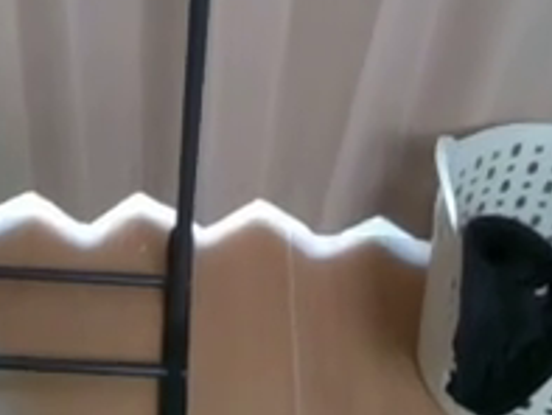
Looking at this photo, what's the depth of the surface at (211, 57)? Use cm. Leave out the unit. 125.0
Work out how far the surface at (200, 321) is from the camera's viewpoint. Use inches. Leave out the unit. 55.5
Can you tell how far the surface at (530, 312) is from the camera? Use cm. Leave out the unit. 104.5
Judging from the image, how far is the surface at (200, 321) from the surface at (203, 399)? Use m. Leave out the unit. 0.137
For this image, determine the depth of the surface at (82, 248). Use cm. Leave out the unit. 148.5
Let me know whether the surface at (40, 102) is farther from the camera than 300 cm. No.
